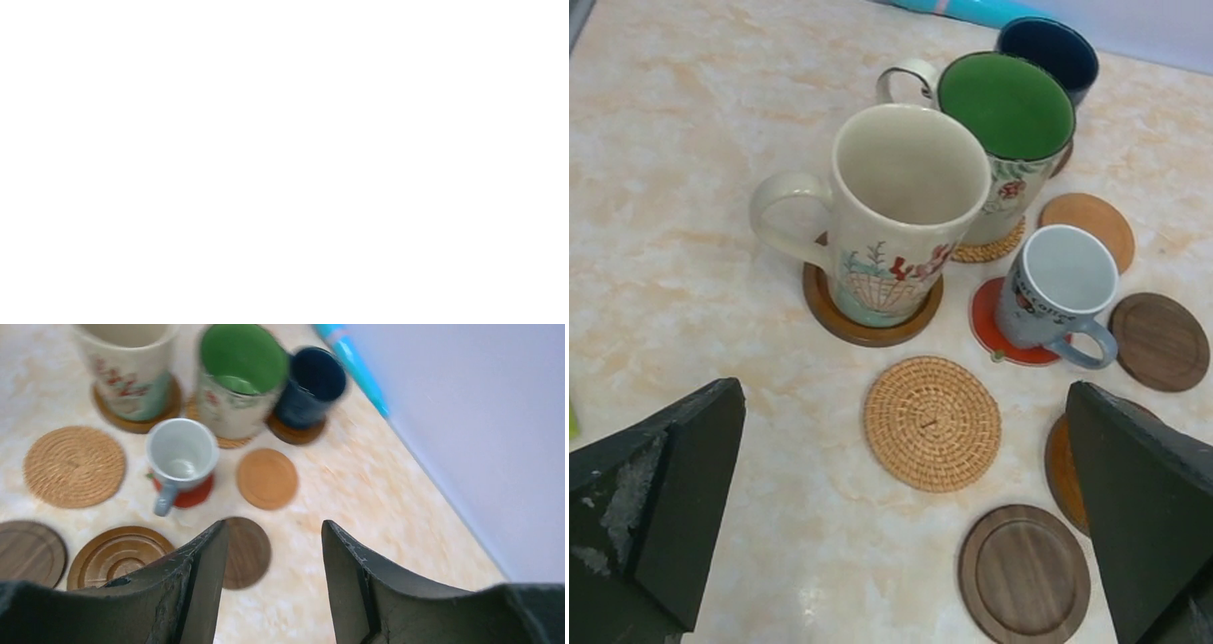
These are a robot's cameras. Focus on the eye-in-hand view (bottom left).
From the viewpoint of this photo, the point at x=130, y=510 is 340 mm away.
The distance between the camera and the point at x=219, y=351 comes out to 348 mm.
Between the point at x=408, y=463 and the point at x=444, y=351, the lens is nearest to the point at x=444, y=351.
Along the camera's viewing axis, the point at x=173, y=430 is 305 mm out.
